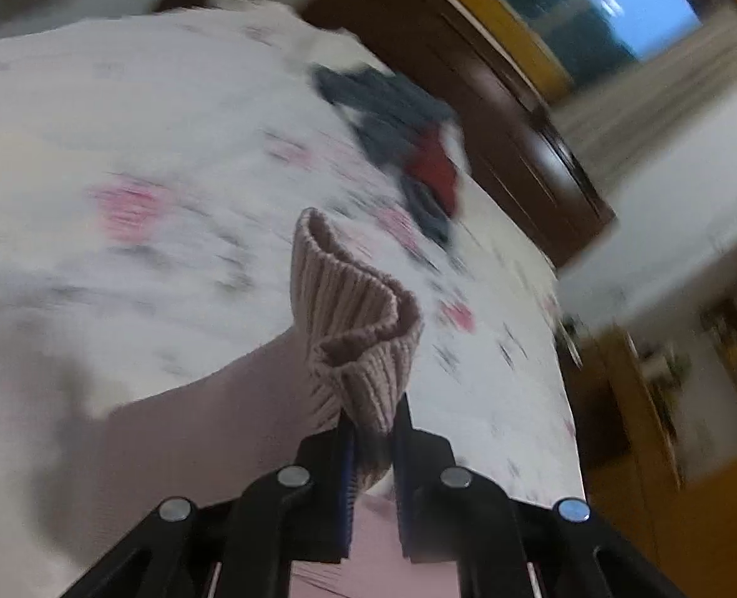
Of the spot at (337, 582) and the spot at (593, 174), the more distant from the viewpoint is the spot at (593, 174).
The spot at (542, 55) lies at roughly 1.4 metres from the camera.
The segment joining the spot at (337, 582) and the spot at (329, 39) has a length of 1.4 metres.
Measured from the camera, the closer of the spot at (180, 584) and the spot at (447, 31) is the spot at (180, 584).
